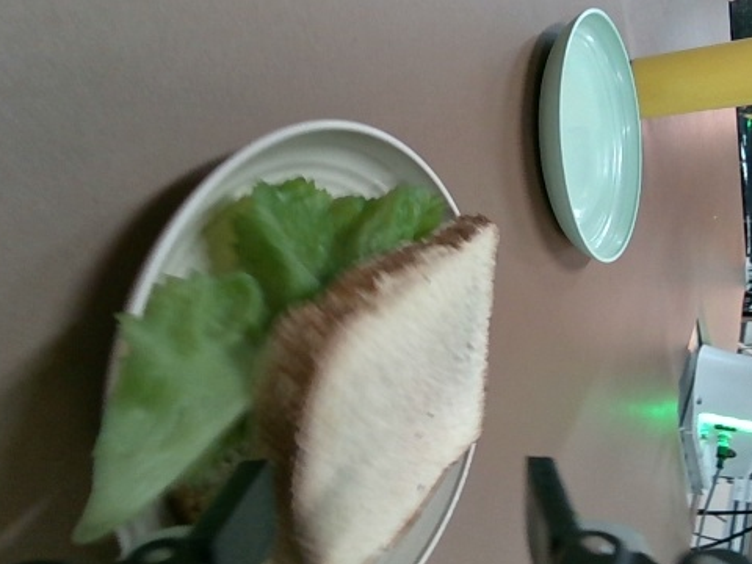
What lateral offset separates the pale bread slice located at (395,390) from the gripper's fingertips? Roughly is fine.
4 mm to the left
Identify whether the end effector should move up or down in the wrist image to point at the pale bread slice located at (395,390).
Up
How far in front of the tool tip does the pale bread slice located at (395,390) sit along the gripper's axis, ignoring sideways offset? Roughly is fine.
40 mm
